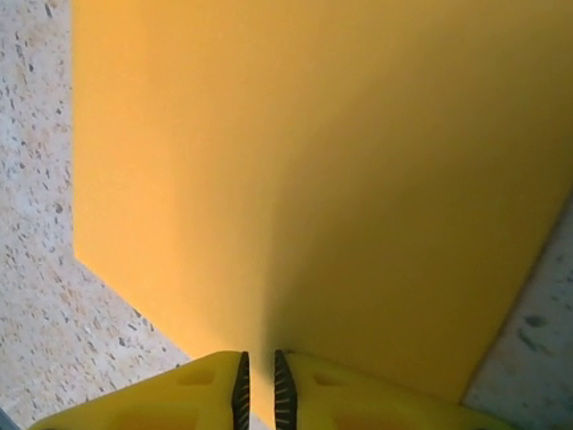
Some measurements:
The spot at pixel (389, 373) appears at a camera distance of 80 mm.
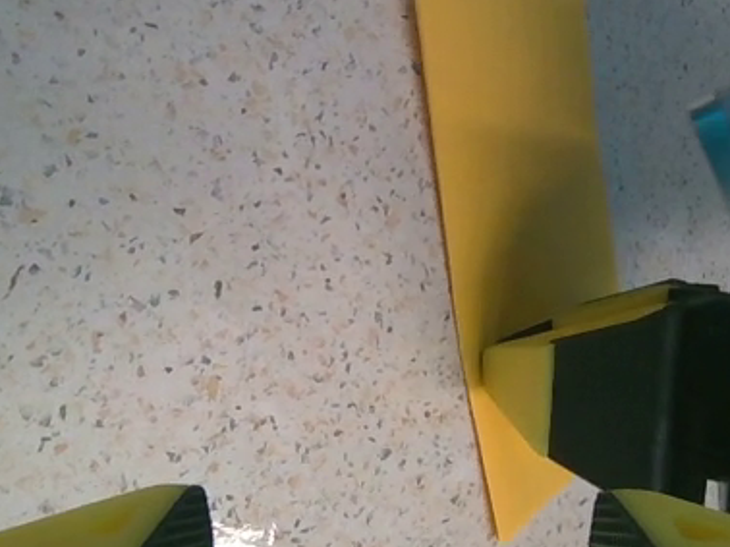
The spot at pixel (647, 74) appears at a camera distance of 332 mm.
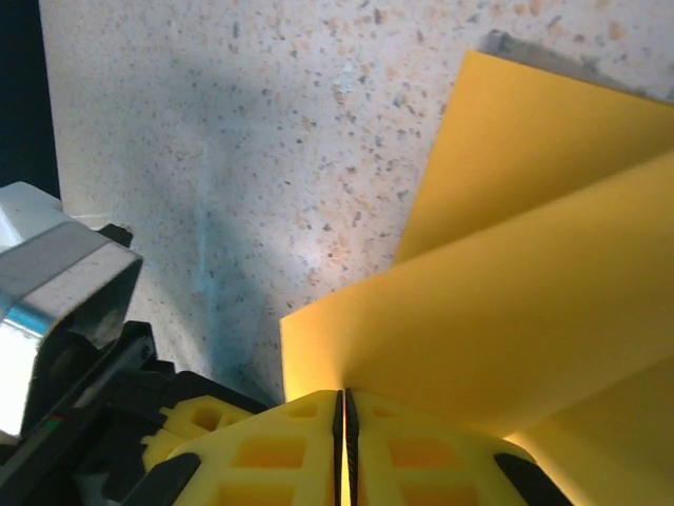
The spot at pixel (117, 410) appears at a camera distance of 138 mm.
